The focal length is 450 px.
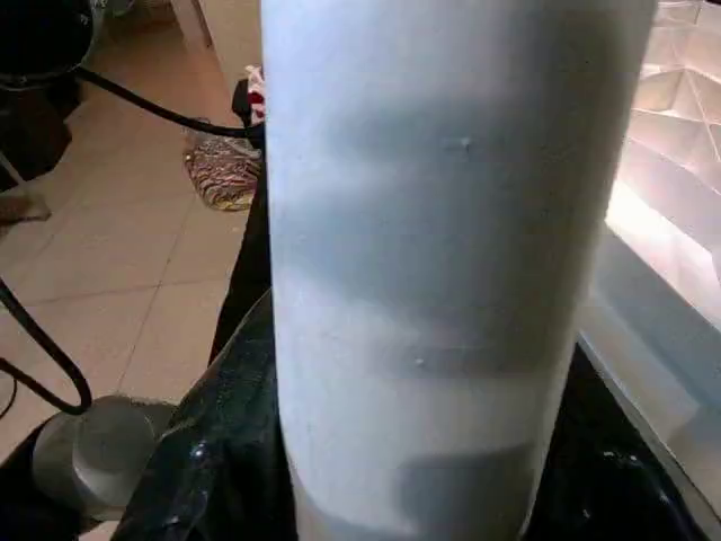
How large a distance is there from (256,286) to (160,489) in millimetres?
267

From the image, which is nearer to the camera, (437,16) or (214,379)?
(437,16)

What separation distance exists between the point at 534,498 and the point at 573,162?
2.04 inches

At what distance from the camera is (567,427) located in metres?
0.06

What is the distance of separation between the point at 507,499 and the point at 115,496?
1.232ft

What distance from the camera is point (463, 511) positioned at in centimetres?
6.3

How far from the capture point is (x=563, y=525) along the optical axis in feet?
0.22

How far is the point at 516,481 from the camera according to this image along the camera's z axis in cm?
6.4

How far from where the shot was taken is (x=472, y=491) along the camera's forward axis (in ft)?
0.20

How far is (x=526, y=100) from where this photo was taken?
4.4cm

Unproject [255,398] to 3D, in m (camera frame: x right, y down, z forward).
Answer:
(-0.015, 0.017, 0.062)

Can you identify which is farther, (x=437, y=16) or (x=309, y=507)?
(x=309, y=507)

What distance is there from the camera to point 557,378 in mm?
61

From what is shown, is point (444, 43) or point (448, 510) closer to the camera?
point (444, 43)

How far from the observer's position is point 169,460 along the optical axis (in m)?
0.06

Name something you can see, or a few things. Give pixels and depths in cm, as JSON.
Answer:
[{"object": "leg", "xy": [452, 259], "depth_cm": 5.0}]

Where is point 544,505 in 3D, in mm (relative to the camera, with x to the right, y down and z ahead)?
(29, 36, 69)

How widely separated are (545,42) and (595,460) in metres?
0.05
